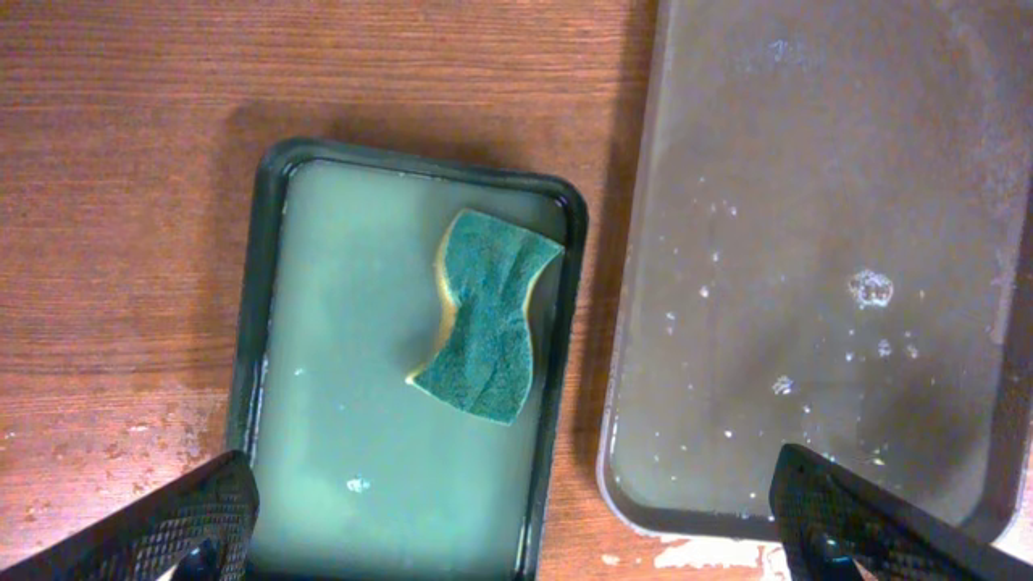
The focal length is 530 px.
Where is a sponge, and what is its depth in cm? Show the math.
Location: (485, 315)
Edges: (463, 410), (508, 223)
Size in pixels = √((508 - 463)² + (410 - 223)²) = 192 px
Actual size ≈ 11.6 cm
Distance from the camera = focal length · actual size / size in pixels = 530 · 11.6 / 192 = 32.0 cm
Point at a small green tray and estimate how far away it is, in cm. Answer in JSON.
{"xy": [260, 320], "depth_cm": 31.5}
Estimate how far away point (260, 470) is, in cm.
32.3
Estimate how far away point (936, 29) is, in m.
0.366
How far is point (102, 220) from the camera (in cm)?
31.8
